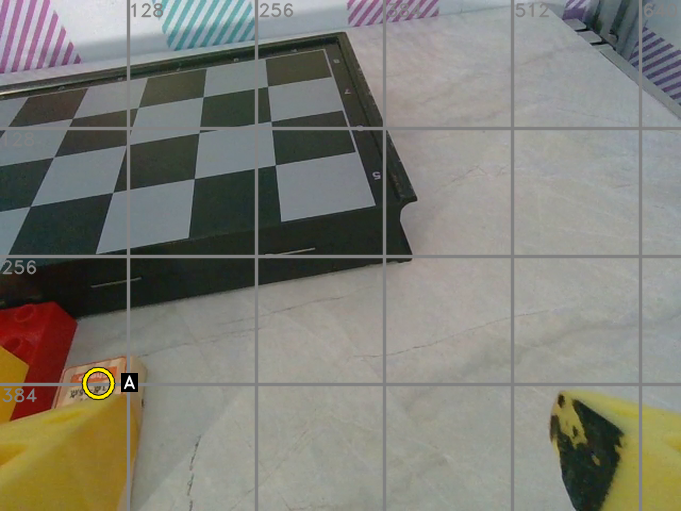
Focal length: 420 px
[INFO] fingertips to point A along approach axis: 5.8 centimeters
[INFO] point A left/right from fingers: left: 9.6 centimeters
